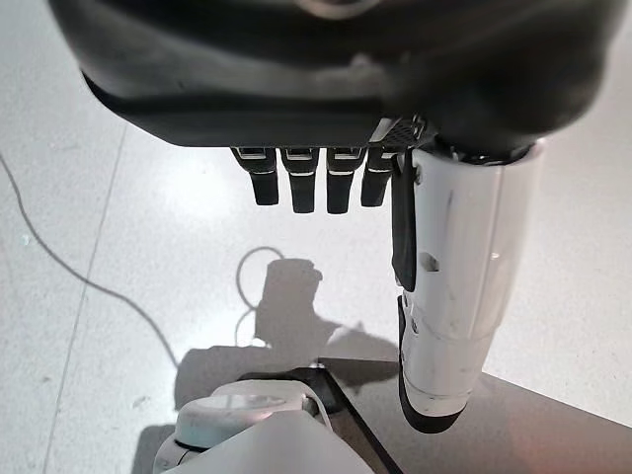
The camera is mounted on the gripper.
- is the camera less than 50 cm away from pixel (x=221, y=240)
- no
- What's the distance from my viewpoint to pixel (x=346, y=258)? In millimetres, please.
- 619 mm
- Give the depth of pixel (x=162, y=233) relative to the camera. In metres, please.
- 0.578 m
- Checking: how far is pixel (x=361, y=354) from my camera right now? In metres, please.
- 0.561 m
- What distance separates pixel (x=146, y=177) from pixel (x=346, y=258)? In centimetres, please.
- 40.9 cm
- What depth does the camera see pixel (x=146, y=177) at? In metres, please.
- 0.609 m
